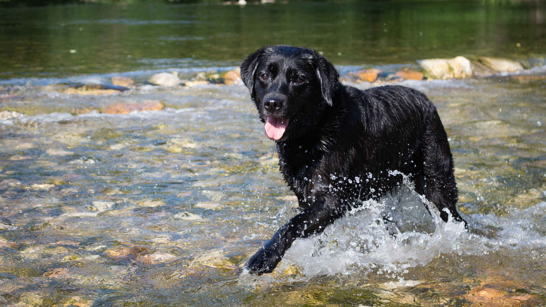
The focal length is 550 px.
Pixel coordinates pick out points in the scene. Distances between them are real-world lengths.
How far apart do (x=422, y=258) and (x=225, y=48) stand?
15.1m

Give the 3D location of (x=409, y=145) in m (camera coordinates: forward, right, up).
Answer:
(4.61, 1.15, 0.06)

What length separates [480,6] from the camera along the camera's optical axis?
42.1 meters

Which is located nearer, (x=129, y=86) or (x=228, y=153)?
(x=228, y=153)

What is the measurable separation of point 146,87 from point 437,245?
847 cm

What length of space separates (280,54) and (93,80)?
9.08m

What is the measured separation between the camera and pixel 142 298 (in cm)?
354

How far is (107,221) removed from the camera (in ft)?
16.0

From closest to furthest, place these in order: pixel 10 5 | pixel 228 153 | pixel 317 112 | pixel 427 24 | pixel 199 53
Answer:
pixel 317 112 < pixel 228 153 < pixel 199 53 < pixel 427 24 < pixel 10 5

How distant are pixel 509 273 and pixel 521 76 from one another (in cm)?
1010

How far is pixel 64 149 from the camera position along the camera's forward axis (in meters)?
7.14

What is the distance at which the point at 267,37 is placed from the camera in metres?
21.2

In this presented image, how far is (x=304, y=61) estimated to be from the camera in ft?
13.7

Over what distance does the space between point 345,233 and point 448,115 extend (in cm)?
510

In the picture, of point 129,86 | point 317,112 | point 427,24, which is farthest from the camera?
point 427,24

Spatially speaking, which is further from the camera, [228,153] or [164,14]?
[164,14]

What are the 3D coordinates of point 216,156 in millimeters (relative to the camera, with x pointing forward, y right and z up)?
(6926, -709, -38)

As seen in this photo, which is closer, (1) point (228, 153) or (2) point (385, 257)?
(2) point (385, 257)

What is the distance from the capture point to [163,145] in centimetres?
740

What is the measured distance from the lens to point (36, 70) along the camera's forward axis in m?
13.7

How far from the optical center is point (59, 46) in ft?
61.6

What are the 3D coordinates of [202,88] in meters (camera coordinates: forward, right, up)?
(11.51, -1.48, 1.36)

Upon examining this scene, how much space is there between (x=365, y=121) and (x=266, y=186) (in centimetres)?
194
